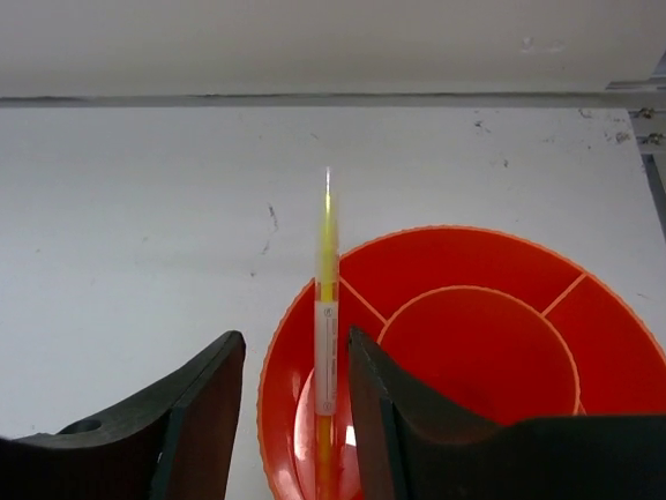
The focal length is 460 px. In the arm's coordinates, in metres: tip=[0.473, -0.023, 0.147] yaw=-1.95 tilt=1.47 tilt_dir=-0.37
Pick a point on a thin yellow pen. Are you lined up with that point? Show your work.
Thin yellow pen: pixel (326, 312)
Going straight down, the gripper lands at: (312, 392)
Gap right in the picture ≈ 0.008 m
Gap up in the picture ≈ 0.027 m
Picture right, in the arm's axes = (cos(yaw), sin(yaw)) = (cos(-1.95), sin(-1.95)) = (-0.370, -0.929)
Picture up, in the arm's axes = (-sin(yaw), cos(yaw)) = (0.929, -0.370)
Move = gap right * picture right + gap up * picture up = 0.008 * (-0.370, -0.929) + 0.027 * (0.929, -0.370) = (0.022, -0.017) m
Target = tip + move = (0.473, -0.023) + (0.022, -0.017) = (0.495, -0.040) m
Length of the move = sqrt(0.022^2 + (-0.017)^2) = 0.028 m
Lined up (within 0.02 m)? 0.028 >= 0.02, so no
